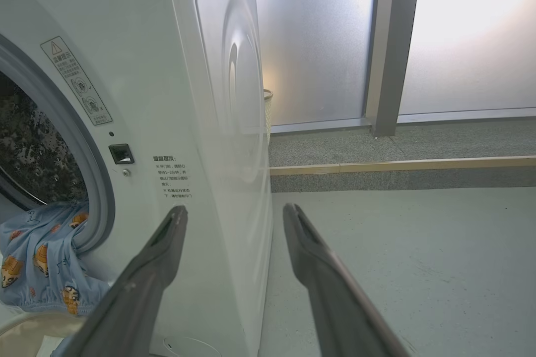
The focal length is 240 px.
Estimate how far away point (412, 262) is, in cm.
64.5
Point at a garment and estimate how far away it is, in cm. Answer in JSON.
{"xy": [45, 281], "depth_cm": 36.4}
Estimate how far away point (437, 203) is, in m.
0.818
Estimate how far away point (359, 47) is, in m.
0.981
